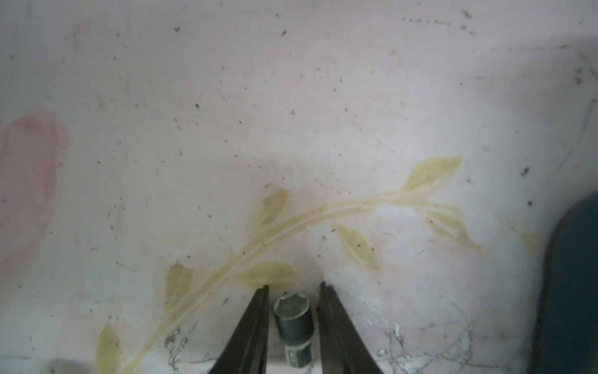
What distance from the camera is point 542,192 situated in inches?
3.82

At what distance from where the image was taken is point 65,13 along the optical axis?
0.328ft

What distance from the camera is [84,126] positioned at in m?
0.10

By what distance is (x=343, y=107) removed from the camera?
0.10m

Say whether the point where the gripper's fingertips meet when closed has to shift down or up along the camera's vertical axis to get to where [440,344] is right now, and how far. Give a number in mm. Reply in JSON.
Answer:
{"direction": "down", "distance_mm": 20}

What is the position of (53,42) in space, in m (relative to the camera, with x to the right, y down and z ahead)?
(-0.116, -0.062, 0.100)

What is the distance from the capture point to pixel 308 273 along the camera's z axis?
0.322ft

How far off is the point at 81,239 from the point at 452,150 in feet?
0.59

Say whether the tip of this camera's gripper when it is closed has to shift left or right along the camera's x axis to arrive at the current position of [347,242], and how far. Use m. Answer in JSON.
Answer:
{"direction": "right", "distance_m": 0.024}

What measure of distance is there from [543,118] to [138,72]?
0.19 meters

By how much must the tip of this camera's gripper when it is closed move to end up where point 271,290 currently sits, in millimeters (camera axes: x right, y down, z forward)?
(-11, -3, 3)

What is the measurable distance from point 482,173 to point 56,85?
20.5 centimetres

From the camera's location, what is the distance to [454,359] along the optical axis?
97 mm

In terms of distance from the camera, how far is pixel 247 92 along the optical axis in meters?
0.10

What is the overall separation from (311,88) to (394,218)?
6.9cm

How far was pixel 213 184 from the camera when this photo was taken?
99 millimetres

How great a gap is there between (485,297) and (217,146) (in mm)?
141

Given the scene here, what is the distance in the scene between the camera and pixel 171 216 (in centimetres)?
9.9

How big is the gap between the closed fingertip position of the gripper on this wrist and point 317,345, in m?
0.02

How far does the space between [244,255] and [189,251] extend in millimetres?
26

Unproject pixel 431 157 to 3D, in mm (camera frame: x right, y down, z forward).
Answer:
(63, -11, 98)

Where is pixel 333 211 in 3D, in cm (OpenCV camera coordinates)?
(1.8, 1.3, 9.8)
